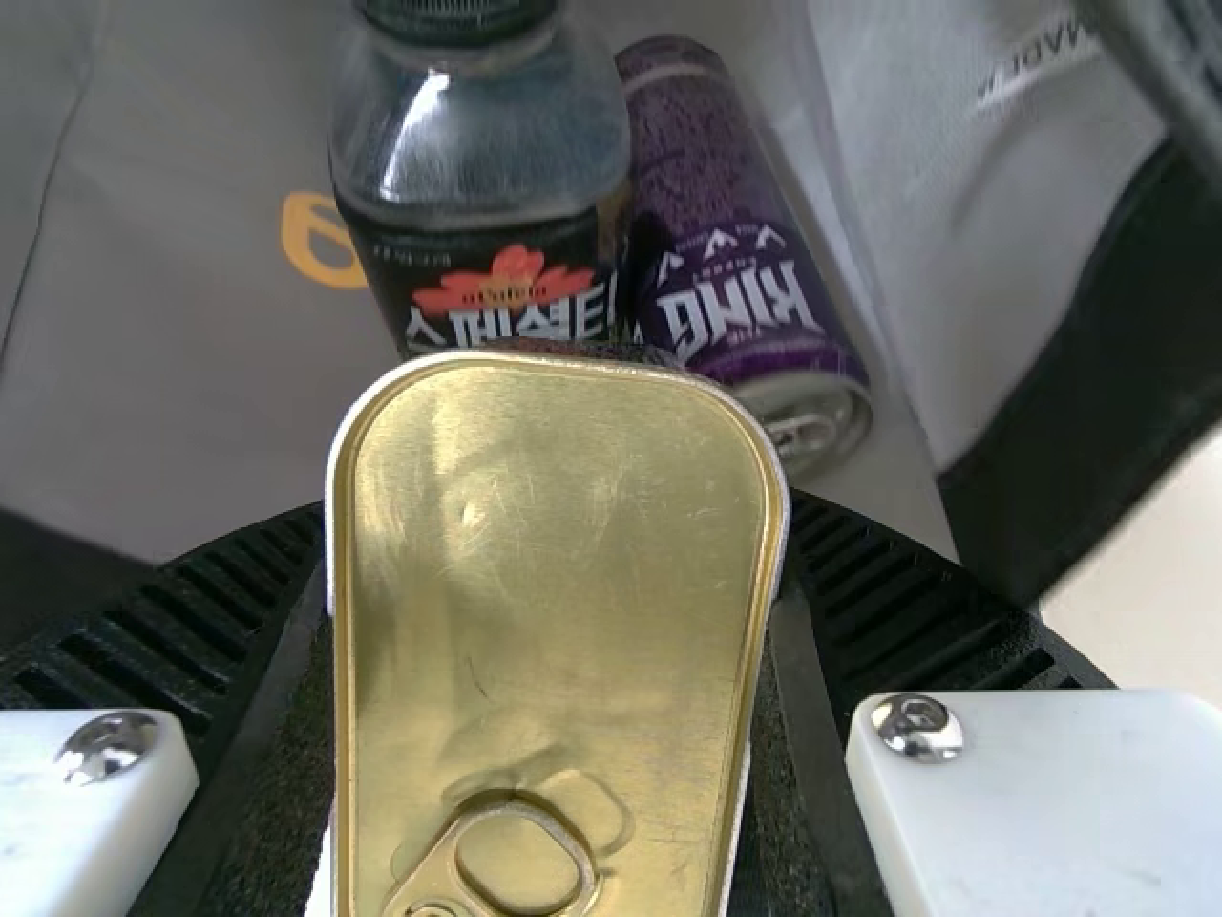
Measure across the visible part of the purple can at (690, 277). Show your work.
True span ≈ 5.2 cm
Edges: (621, 310), (796, 228)
Apparent span = √((796 - 621)² + (310 - 228)²) = 193 px
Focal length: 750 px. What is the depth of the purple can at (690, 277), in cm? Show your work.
Depth = focal length · true span / apparent span = 750 · 5.2 / 193 = 20.2 cm
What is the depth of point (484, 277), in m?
0.170
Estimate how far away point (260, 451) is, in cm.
23.9
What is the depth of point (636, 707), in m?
0.099
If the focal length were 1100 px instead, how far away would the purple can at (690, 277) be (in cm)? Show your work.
Depth = focal length · true span / apparent span = 1100 · 5.2 / 193 = 29.6 cm
